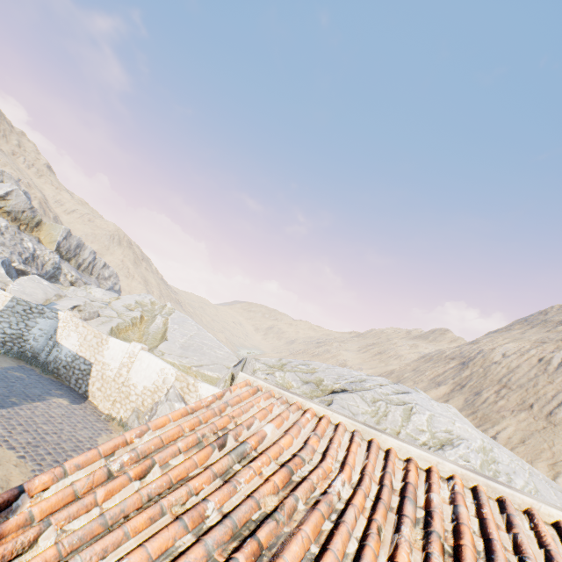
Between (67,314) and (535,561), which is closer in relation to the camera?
(535,561)

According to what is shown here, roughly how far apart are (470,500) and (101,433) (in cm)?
1267

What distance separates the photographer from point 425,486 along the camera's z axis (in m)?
2.46

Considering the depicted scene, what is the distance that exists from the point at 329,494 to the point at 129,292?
254 ft

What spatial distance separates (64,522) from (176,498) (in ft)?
1.88

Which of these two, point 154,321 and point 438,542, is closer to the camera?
point 438,542

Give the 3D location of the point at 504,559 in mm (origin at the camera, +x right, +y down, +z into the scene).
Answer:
(1455, 1816, 1830)

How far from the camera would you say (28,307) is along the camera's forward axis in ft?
54.5

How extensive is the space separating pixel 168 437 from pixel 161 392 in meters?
11.4

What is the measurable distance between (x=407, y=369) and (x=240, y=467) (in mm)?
65127

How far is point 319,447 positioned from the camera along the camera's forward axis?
2.69 meters

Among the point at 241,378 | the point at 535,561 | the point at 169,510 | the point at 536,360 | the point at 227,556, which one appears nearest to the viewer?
the point at 227,556

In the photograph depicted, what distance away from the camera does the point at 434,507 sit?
2152mm

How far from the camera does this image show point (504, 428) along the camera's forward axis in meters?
29.4

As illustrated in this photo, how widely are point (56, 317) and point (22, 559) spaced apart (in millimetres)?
19737

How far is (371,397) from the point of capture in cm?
1273

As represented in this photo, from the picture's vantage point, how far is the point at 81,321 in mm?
16266

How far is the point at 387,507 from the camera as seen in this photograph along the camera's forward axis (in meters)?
2.11

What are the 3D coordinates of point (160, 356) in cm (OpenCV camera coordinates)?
(-694, 436, 1614)

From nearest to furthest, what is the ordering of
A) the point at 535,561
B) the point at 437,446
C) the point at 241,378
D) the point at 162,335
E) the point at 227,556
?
the point at 227,556
the point at 535,561
the point at 241,378
the point at 437,446
the point at 162,335

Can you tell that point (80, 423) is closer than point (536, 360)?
Yes

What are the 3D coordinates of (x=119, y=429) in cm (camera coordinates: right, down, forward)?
(-673, 622, 1173)

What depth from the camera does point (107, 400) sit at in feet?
42.8
